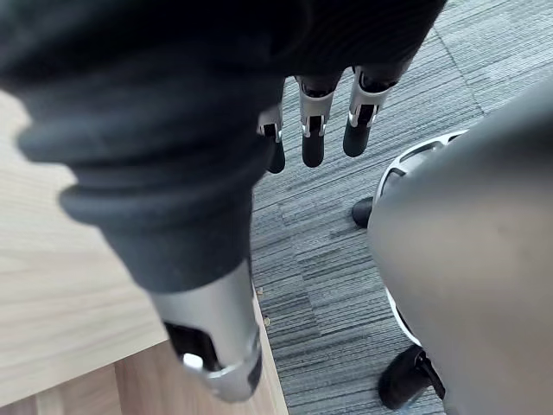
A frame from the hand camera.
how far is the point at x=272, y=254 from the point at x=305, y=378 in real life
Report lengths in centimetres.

27.0cm

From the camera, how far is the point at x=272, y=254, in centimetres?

61.6cm

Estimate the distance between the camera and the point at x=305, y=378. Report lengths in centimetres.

55.4cm

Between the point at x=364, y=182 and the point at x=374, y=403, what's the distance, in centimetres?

45.0cm

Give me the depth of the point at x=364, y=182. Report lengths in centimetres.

58.6cm

